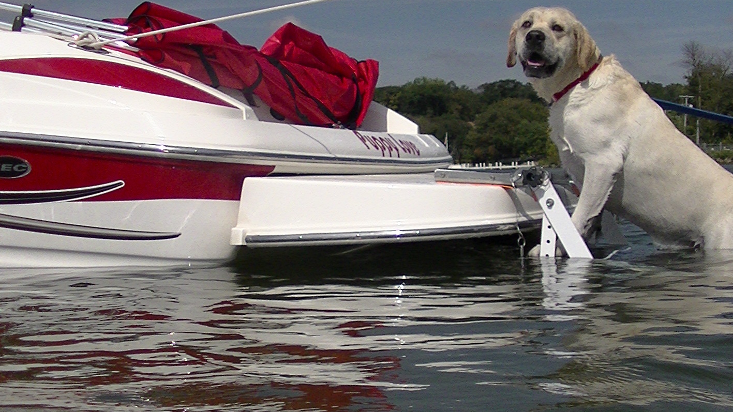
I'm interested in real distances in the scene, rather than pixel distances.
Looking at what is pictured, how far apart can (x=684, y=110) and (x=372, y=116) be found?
9.16 ft

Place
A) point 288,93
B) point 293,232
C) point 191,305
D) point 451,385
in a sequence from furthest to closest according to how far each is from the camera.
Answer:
point 288,93, point 293,232, point 191,305, point 451,385

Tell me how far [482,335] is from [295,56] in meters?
3.81

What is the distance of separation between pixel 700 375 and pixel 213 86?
3.96m

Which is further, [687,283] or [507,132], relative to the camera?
[507,132]

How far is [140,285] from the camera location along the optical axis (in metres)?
4.89

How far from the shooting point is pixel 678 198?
565 centimetres

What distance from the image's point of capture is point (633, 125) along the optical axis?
561 cm

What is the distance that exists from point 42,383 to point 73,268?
9.44 ft

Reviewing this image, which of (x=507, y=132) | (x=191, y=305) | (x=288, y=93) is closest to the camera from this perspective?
(x=191, y=305)

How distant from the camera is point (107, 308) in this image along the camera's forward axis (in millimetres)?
4139

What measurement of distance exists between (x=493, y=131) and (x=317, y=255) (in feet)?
139

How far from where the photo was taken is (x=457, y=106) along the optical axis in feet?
158

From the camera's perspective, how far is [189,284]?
488 centimetres

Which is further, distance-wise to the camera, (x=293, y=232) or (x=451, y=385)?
(x=293, y=232)

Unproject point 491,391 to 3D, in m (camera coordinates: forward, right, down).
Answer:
(2.53, 0.37, 0.55)

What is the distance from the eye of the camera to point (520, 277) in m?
5.05

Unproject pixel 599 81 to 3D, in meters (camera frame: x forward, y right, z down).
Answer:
(5.61, 1.53, -0.82)

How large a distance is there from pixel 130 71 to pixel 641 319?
3418mm

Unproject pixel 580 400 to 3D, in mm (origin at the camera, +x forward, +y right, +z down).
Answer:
(2393, 599, 545)

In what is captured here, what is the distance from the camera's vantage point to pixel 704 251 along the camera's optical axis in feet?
18.8

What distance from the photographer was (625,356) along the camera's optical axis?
2.88m

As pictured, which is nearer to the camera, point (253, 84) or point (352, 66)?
point (253, 84)
